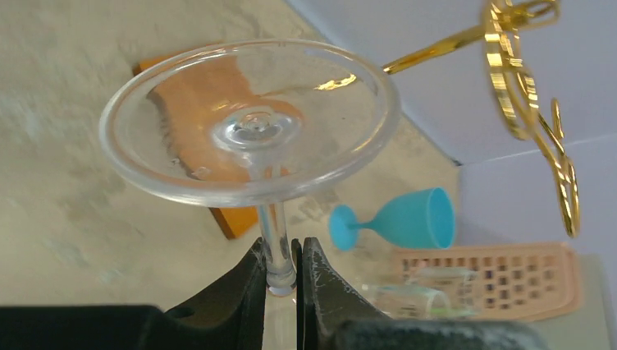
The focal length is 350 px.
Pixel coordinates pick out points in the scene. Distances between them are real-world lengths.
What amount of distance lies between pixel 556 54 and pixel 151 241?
2.347 feet

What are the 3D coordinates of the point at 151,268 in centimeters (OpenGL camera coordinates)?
(-15.5, -9.2, -34.4)

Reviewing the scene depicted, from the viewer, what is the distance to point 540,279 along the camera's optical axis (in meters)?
0.48

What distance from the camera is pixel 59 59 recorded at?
0.32m

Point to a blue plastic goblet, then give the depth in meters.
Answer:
(404, 219), 0.457 meters

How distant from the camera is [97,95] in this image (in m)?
0.34

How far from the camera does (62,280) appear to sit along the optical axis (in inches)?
11.45

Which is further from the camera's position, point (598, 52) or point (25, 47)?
point (598, 52)

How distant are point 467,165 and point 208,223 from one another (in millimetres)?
862

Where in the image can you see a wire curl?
[523, 85]

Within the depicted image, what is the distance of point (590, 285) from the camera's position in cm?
50.0

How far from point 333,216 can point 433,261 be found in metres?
0.20

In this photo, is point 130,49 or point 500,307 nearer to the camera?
point 130,49

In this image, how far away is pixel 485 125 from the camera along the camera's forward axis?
84.2 centimetres

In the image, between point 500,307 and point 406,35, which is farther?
point 406,35

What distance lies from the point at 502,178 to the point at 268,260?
3.235 feet

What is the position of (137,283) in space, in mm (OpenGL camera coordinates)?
(-163, -104, -332)

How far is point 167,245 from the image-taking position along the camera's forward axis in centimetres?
36.0

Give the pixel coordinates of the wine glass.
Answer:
(251, 123)

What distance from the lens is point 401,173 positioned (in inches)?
29.19
